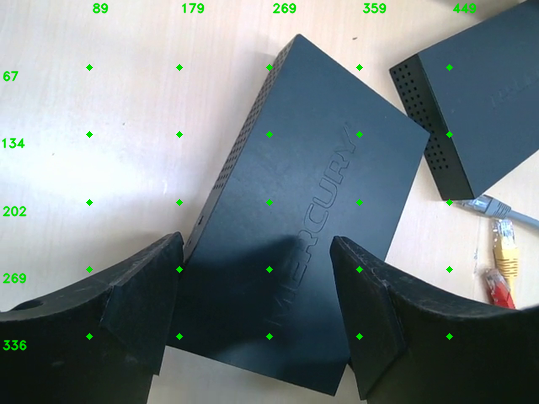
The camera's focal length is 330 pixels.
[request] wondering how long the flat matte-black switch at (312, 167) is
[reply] 156 mm
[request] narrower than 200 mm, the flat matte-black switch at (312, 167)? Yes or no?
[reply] yes
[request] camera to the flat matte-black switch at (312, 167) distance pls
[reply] 166 mm
